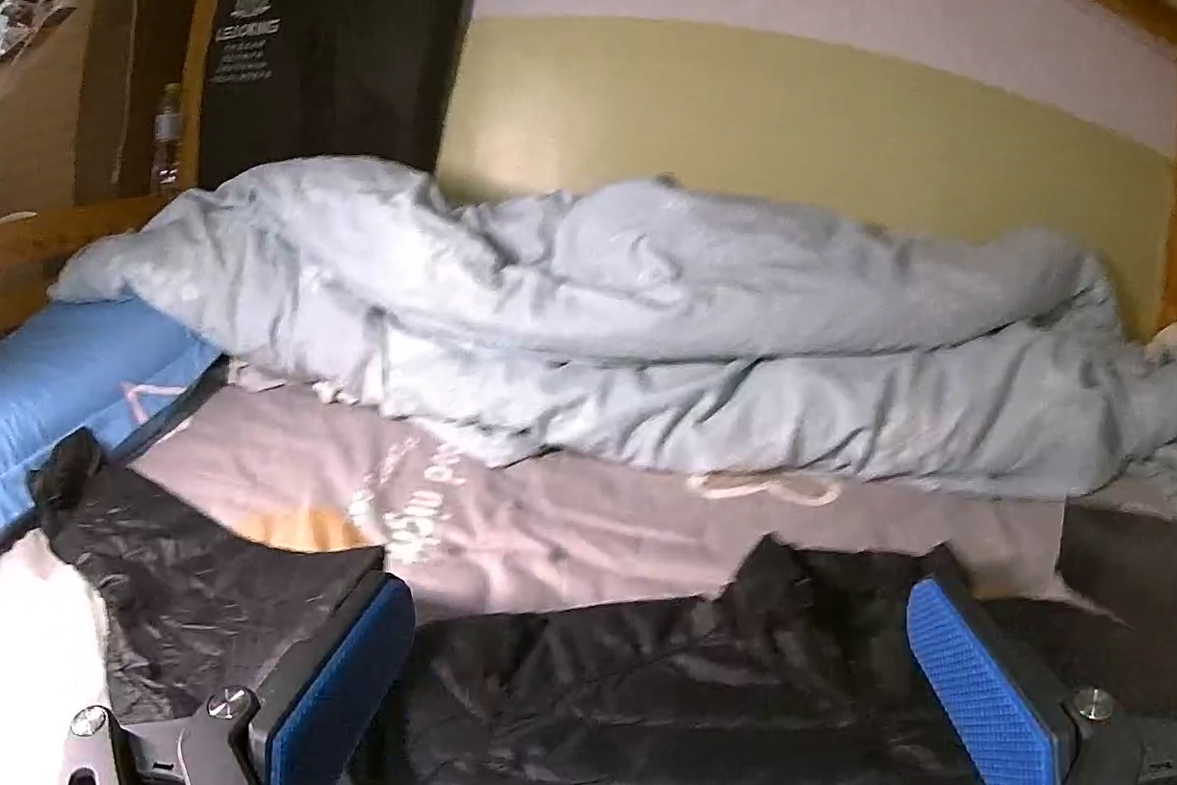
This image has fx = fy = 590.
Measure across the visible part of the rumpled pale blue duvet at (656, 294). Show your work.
Actual size ≈ 30.8 cm
Edge pixels: (642, 469), (665, 183)
Size in the image = √((665 − 642)² + (469 − 183)²) = 287 px
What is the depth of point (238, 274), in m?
0.568
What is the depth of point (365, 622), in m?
0.089
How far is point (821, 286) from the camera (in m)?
0.595
